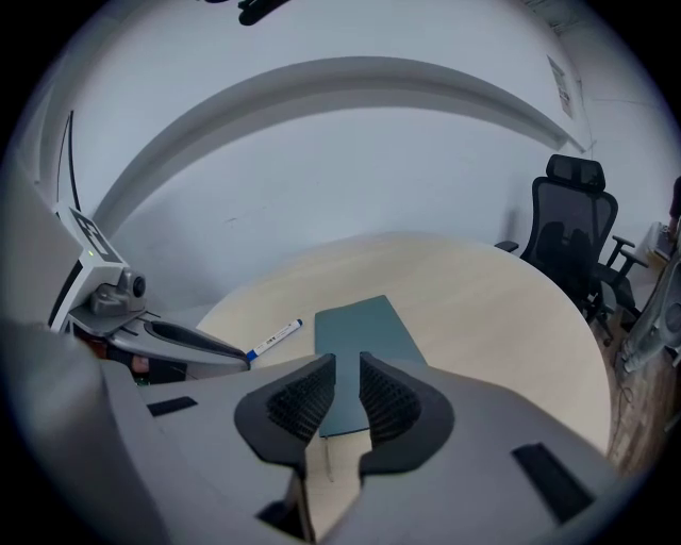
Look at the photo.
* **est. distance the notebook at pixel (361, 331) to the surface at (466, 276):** 309 millimetres
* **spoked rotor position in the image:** not in the image
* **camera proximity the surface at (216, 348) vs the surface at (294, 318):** the surface at (216, 348)
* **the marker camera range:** 291 millimetres
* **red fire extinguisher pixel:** not found
